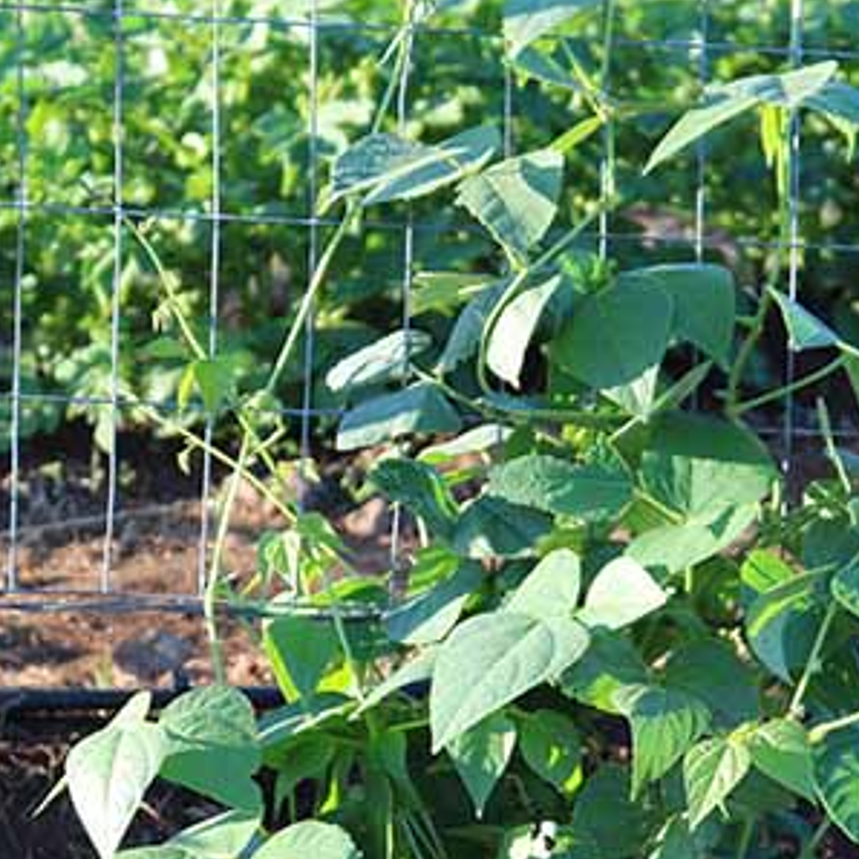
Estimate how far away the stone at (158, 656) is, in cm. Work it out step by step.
Endpoints: (110, 656), (196, 656)
Physical size ≈ 10.7 cm
Apparent size = 196 - 110 = 86 px
Focal length ≈ 2520 px
Depth = focal length × physical size / apparent size = 2520 × 10.7 / 86 = 313.5 cm
